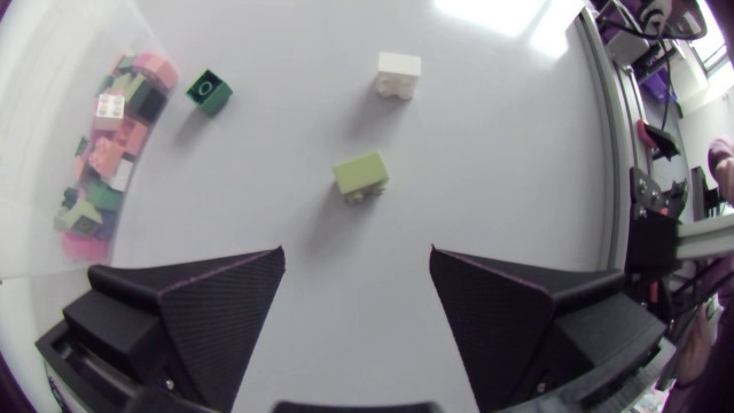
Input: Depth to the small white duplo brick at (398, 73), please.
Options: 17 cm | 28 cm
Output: 17 cm
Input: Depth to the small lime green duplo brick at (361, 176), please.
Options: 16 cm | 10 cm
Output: 16 cm
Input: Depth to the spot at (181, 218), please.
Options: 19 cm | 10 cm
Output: 19 cm
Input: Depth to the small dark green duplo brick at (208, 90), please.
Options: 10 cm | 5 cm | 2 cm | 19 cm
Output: 19 cm
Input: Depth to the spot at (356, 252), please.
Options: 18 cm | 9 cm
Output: 18 cm
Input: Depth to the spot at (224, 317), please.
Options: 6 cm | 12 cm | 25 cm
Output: 6 cm
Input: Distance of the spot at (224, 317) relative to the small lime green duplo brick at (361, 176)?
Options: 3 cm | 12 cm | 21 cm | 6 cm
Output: 12 cm
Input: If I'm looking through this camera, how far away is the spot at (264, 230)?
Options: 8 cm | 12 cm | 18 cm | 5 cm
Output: 18 cm
